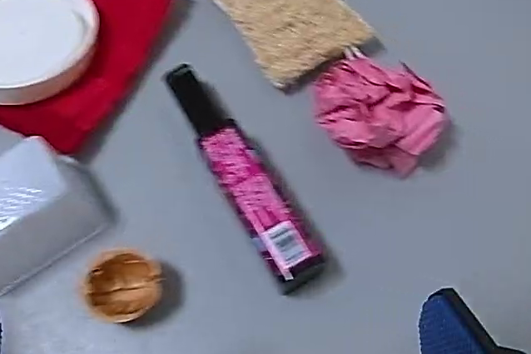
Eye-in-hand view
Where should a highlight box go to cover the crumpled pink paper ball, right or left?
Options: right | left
right
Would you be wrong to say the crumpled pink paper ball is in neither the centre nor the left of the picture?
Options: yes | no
no
